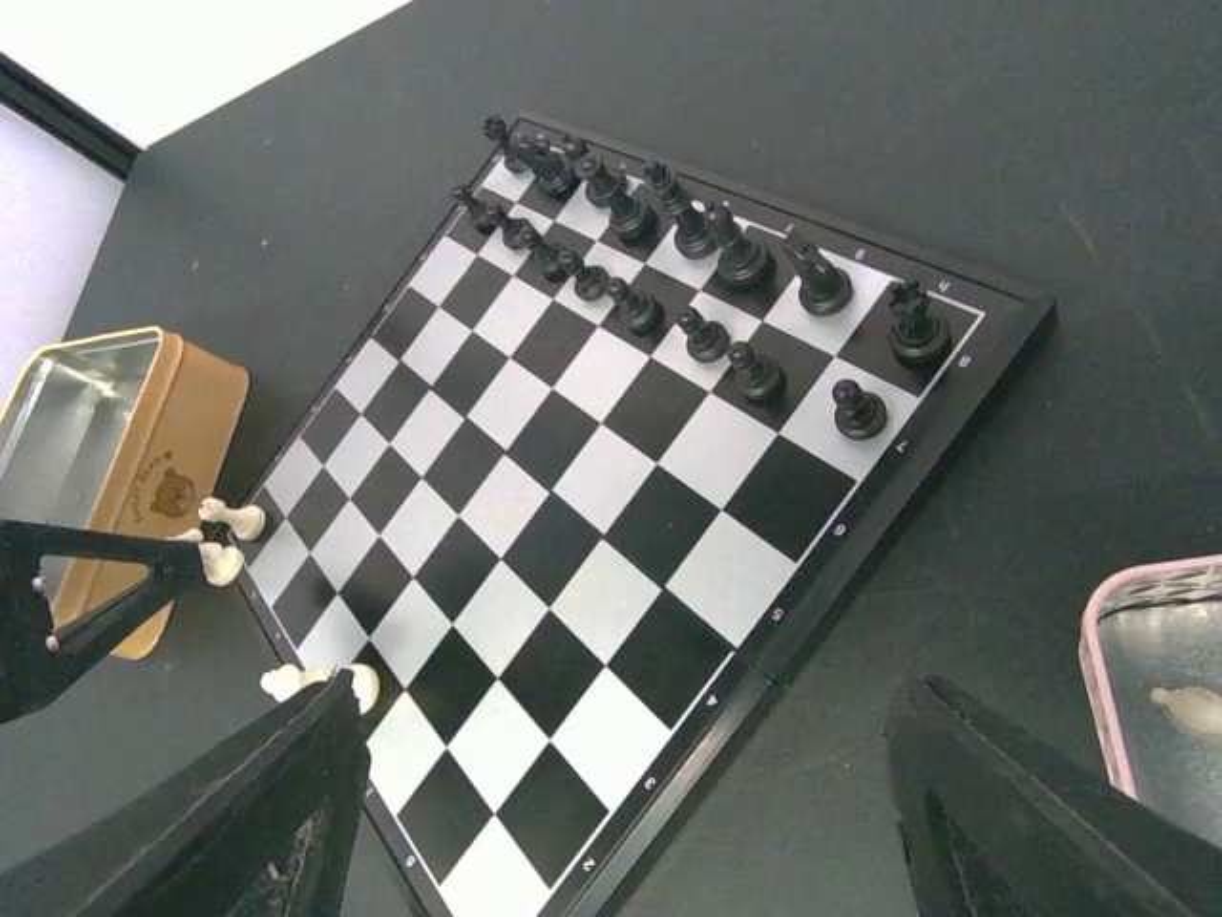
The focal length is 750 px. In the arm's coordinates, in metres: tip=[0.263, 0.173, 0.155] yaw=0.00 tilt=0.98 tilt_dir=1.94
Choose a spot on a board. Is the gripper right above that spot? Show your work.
Board: pixel (583, 553)
Where the gripper would land: (870, 770)
Offset right in the picture ≈ -0.086 m
Offset up in the picture ≈ 0.074 m
Picture right, in the arm's axes = (cos(yaw), sin(yaw)) = (cos(0.00), sin(0.00)) = (1.000, 0.000)
Picture up, in the arm's axes = (-sin(yaw), cos(yaw)) = (0.000, 1.000)
Move = offset right · picture right + offset up · picture up = -0.086 · (1.000, 0.000) + 0.074 · (0.000, 1.000) = (-0.086, 0.074) m
Target = tip + move = (0.263, 0.173) + (-0.086, 0.074) = (0.177, 0.247) m
Distance to move = √((-0.086)² + 0.074²) = 0.113 m
Lined up (within 0.02 m)? 0.113 ≥ 0.02, so no
